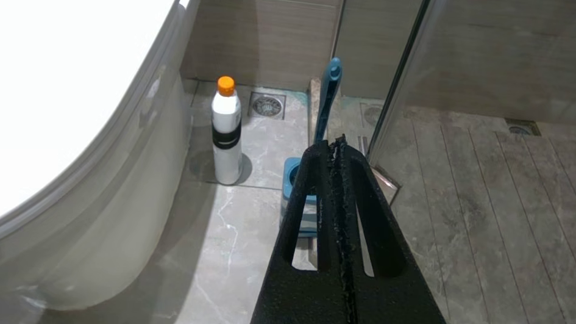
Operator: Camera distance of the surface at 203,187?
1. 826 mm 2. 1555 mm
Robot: 1
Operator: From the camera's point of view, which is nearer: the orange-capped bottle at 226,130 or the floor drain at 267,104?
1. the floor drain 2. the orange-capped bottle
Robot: 2
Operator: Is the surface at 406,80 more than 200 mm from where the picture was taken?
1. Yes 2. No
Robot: 1
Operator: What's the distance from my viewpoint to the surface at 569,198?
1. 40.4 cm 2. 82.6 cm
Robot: 2
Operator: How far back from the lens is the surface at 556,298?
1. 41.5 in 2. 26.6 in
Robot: 2
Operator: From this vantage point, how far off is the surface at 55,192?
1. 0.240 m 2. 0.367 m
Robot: 2
